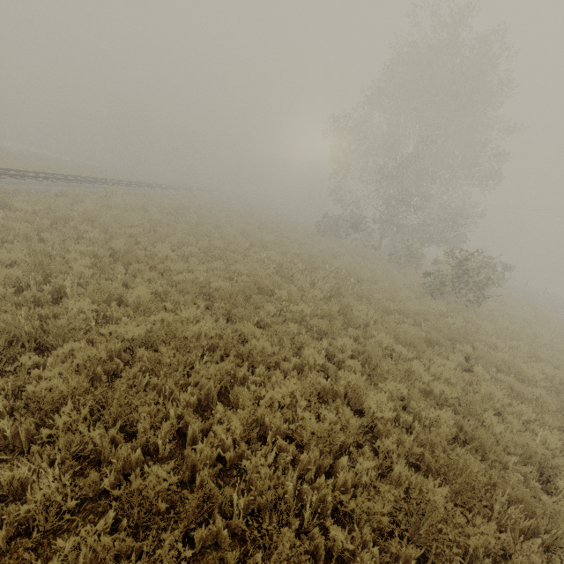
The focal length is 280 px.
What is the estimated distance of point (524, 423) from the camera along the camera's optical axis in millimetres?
6090

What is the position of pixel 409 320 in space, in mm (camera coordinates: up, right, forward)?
(-1421, 4720, 10453)

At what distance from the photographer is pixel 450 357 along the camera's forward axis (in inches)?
327

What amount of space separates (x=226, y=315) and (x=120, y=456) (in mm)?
4523

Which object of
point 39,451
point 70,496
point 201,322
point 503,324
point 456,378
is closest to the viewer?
point 70,496

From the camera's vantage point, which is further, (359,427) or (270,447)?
(359,427)

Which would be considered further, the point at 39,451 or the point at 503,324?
the point at 503,324

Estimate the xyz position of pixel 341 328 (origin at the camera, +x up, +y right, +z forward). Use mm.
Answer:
(-1312, 1687, 7996)

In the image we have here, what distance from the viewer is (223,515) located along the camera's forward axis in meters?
3.21

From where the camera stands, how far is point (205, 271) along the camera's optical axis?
32.7ft

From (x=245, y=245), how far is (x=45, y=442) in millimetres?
12045

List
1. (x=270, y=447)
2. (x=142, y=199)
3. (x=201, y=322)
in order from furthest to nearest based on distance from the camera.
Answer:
(x=142, y=199) → (x=201, y=322) → (x=270, y=447)

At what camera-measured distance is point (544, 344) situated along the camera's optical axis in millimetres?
12727

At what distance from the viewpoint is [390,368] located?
6723 mm

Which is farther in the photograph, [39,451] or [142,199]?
[142,199]

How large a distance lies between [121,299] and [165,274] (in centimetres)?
236

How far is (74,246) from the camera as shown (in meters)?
8.77

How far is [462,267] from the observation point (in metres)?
14.9

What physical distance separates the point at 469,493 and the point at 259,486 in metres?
2.94

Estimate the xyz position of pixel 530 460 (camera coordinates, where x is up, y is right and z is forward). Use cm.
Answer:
(-331, 461, 524)

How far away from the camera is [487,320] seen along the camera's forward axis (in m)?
13.1
